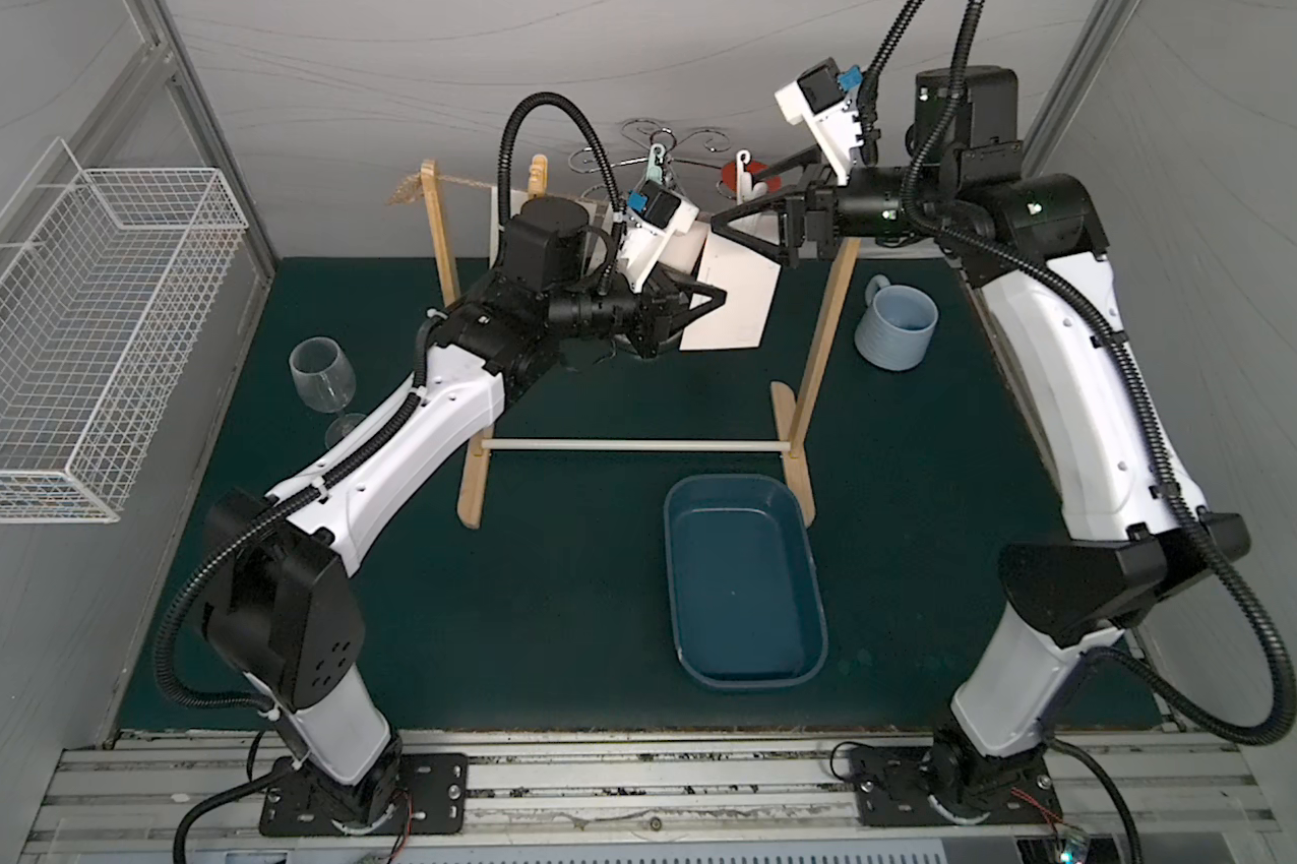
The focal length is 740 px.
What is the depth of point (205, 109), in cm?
101.6
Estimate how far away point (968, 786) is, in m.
0.671
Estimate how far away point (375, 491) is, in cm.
48.0
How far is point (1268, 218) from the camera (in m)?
0.757
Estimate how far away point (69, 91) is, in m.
0.799
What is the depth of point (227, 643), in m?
0.469
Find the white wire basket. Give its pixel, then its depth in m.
(55, 387), 0.690 m
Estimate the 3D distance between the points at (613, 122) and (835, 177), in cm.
50.4
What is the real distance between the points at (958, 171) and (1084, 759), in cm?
58.5
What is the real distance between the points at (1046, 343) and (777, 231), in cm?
20.5
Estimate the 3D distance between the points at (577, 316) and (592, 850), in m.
0.523
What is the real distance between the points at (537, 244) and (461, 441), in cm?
16.2
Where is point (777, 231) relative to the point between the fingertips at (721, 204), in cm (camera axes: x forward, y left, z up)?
-7.4, -3.2, -3.4
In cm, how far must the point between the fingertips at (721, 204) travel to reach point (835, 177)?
11.0
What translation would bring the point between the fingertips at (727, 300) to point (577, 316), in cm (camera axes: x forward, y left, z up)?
-7.0, 14.3, -1.7
